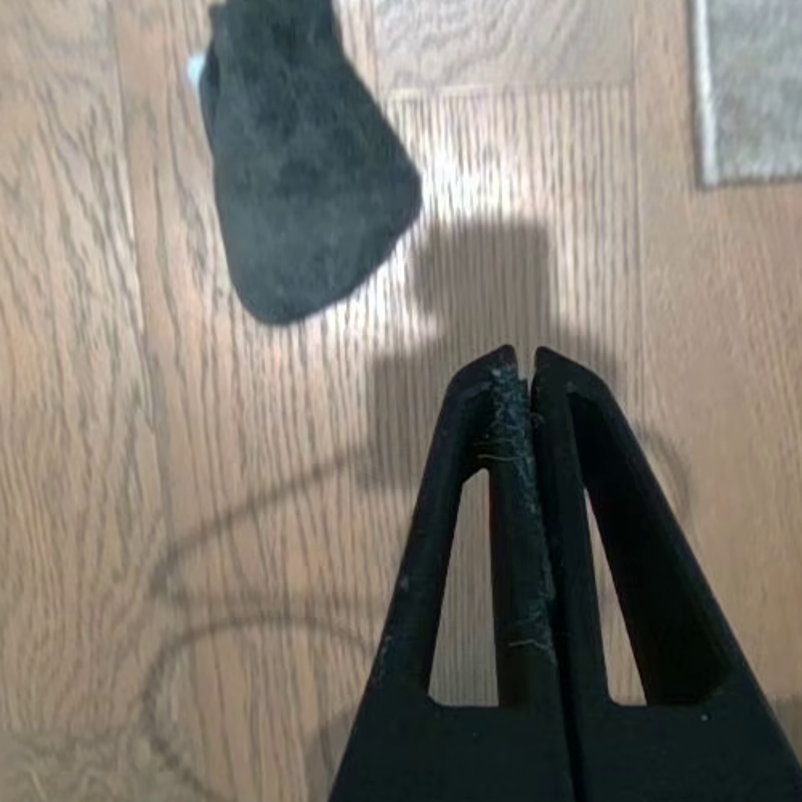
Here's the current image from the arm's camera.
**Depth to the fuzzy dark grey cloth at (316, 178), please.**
0.479 meters

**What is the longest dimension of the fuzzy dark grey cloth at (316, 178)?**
0.144 meters

